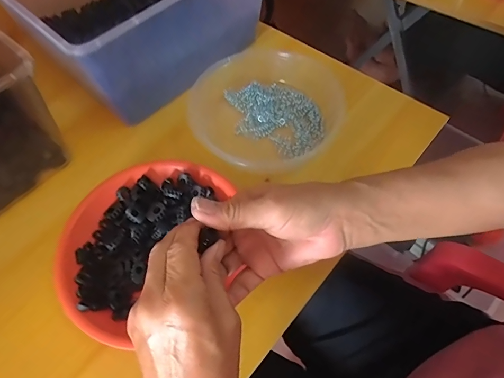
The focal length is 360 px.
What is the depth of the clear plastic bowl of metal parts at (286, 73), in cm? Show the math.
Edge pixels: (187, 109), (344, 109)
Physical span ≈ 20.0 cm
Span in pixels = 344 − 187 = 157 px
Distance from the camera = focal length × physical span ÷ span in pixels = 360 × 20.0 ÷ 157 = 45.9 cm
